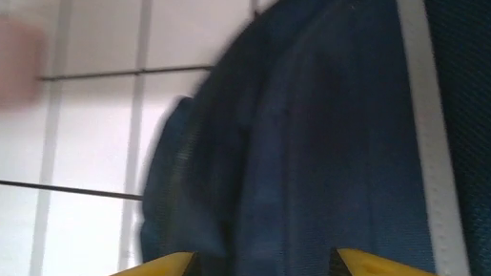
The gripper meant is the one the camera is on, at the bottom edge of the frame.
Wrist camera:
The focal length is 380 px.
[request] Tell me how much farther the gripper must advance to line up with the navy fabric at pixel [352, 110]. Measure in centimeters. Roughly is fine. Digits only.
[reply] 8
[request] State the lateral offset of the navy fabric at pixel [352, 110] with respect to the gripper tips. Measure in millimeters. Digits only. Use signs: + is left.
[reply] -38
